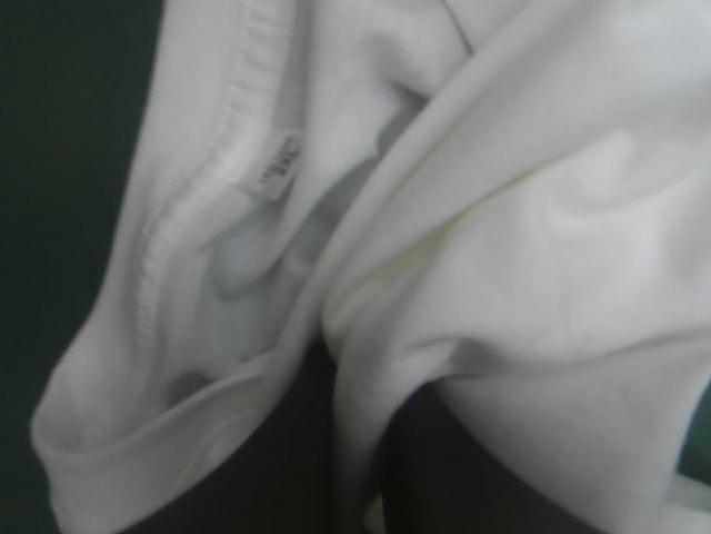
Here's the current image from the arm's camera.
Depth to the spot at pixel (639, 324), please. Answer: 88 mm
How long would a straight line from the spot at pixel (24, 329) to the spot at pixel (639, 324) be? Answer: 128 mm
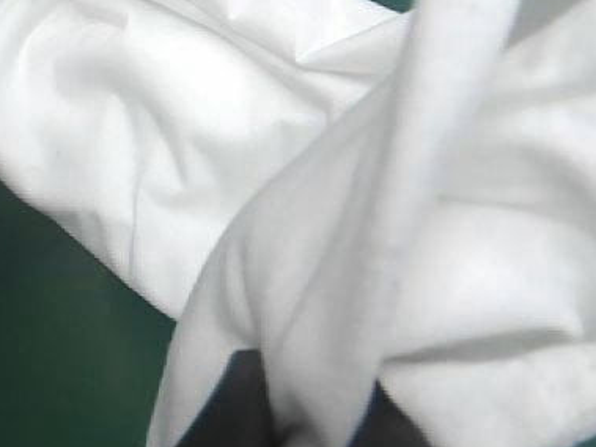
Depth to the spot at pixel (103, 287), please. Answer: 354 mm
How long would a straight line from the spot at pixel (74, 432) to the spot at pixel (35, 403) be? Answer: 26 mm
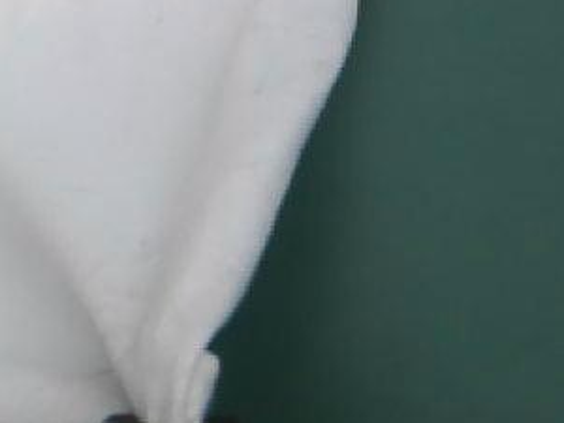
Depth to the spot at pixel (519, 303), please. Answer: 347 mm
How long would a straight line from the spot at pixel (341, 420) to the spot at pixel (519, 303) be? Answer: 76 mm
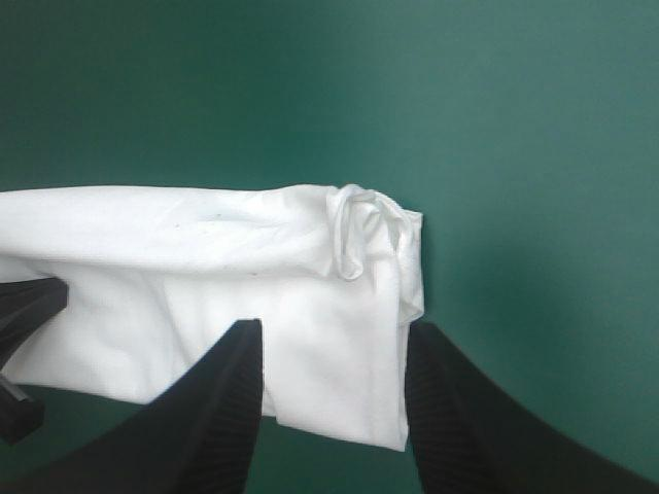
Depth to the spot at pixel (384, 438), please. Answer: 290 mm
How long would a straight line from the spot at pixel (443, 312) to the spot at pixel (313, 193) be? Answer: 103 mm
